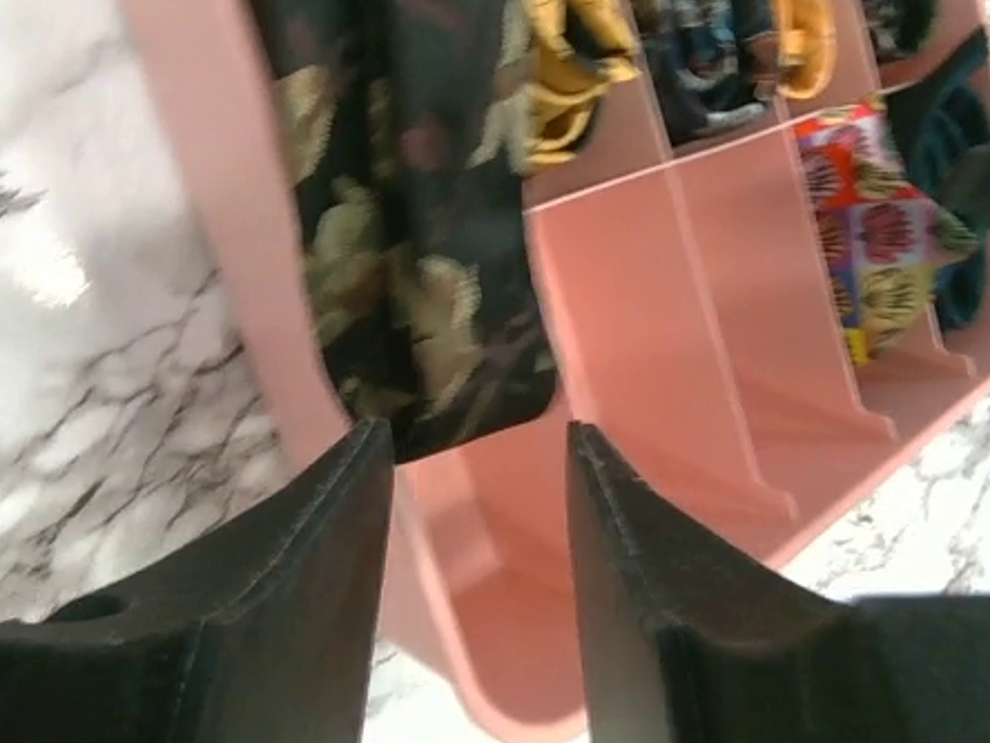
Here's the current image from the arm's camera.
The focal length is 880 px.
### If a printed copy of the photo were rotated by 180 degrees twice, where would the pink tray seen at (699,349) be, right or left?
right

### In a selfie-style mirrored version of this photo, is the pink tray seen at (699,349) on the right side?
no

